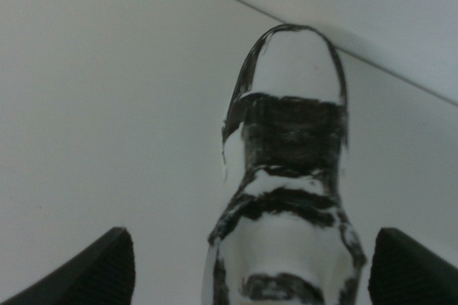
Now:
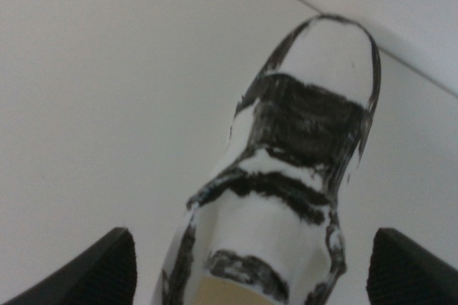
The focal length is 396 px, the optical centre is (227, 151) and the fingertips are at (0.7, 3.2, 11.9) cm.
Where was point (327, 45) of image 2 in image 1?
[288, 55]
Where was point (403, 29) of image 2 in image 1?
[356, 28]
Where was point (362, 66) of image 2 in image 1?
[325, 67]
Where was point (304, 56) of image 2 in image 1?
[271, 72]
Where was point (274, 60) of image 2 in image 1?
[244, 81]
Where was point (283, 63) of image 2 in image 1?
[254, 83]
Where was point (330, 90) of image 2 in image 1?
[303, 96]
